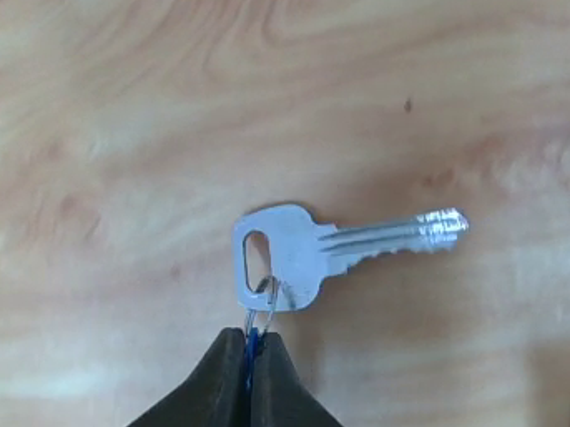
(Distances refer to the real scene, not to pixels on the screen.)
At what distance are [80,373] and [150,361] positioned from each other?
2.3 cm

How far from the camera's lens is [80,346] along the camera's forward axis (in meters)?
0.17

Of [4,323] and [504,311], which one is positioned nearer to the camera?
[504,311]

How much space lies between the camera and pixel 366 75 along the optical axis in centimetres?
14.1

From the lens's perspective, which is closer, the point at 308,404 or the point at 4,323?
the point at 308,404

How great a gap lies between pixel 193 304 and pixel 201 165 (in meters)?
0.04

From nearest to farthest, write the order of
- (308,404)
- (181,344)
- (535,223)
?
(308,404) < (535,223) < (181,344)

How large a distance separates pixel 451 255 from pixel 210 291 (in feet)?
0.20

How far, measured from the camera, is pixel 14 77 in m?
0.16

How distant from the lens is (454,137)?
139mm

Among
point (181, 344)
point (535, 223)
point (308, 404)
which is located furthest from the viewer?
point (181, 344)

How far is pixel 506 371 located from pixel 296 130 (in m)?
0.07

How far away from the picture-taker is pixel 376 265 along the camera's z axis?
14.9 centimetres

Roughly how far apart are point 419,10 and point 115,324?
0.11m

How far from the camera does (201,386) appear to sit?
0.345ft

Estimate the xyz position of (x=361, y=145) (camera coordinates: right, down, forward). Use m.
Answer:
(0.017, -0.015, 0.144)

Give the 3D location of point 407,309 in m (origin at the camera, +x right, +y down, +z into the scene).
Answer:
(0.029, 0.023, 0.150)

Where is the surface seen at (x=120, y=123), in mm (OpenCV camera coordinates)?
(-40, -22, 158)

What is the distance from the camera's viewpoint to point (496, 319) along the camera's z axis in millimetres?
145

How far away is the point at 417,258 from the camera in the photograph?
0.480 ft

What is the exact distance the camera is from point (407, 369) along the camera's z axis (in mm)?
153

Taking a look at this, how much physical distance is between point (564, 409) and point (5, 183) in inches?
5.88
